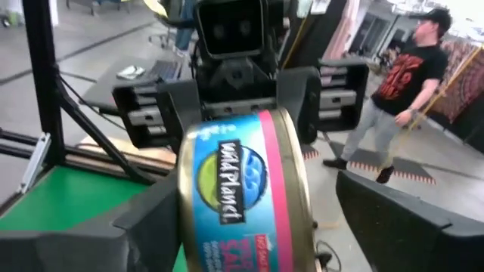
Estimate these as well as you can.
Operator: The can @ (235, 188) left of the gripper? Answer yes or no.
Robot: yes
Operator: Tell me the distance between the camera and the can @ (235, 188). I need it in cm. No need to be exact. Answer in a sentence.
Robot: The depth is 9 cm.
